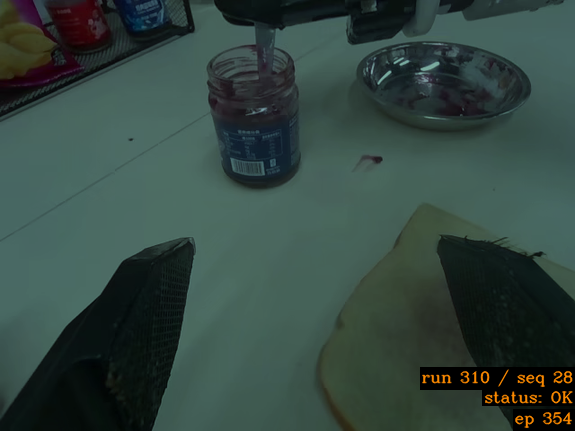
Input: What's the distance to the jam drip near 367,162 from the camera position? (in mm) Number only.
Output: 271
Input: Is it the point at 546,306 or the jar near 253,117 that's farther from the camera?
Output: jar near 253,117
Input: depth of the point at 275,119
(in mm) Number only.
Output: 215
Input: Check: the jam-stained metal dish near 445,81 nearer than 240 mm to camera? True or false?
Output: false
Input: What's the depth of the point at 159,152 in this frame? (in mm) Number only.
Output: 295
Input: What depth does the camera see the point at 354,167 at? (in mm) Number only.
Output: 268
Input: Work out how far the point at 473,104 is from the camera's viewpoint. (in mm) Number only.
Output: 313
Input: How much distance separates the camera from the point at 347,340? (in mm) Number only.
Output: 169
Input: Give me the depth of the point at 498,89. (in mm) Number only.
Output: 309
